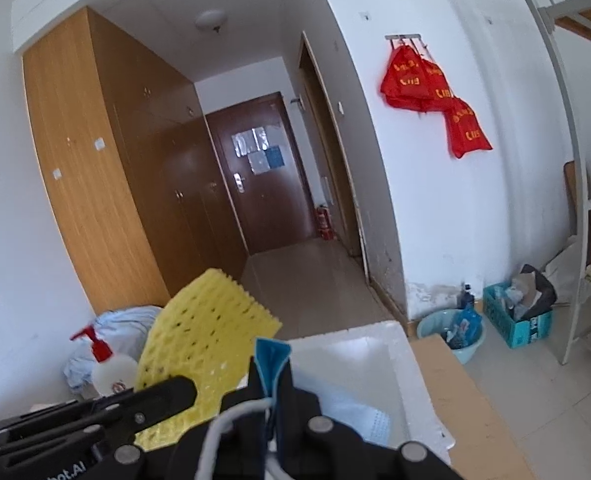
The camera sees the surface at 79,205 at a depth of 1434 millimetres.
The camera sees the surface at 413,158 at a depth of 1360 millimetres.
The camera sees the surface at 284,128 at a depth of 3791 millimetres.
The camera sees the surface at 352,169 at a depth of 2025 millimetres.
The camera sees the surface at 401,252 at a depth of 1476 millimetres.
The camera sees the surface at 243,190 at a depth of 3949 millimetres.
